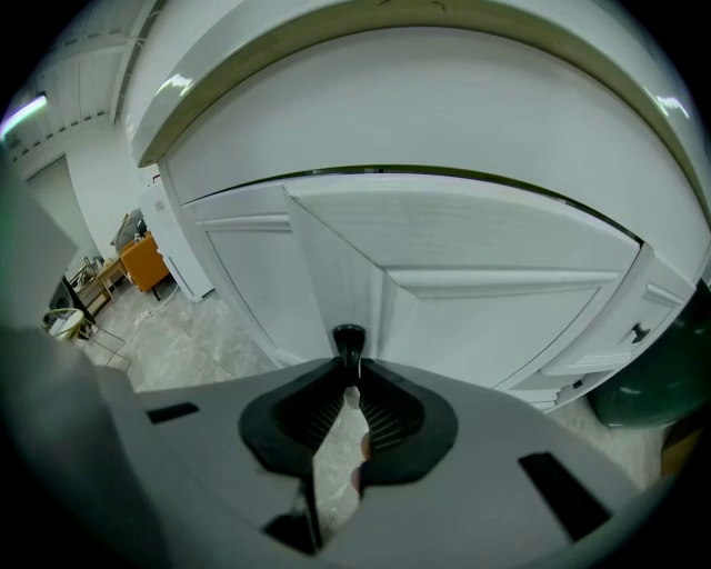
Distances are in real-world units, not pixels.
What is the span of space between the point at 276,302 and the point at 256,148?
21.5 centimetres

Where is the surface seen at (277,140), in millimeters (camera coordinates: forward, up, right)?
(99, 105, -59)

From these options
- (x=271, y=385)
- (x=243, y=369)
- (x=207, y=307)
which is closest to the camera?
(x=271, y=385)

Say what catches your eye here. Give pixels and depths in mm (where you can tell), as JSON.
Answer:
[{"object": "small black knob", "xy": [347, 337], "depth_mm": 102}, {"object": "cabinet door", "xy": [501, 322]}]

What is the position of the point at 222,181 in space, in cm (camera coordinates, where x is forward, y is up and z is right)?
(13.5, 10.3, -14.0)

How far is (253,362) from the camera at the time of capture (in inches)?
25.09

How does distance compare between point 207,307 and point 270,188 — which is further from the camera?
point 207,307

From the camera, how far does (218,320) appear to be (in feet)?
2.725

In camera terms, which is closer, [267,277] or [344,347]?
[344,347]

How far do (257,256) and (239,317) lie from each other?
0.859 ft

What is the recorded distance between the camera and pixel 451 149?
74 mm

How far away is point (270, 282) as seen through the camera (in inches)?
8.83

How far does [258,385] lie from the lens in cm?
6.3

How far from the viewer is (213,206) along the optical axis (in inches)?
6.39

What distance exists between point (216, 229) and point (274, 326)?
215 mm

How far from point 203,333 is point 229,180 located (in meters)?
1.063

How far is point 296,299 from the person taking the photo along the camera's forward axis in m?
0.228

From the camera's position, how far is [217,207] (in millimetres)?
162
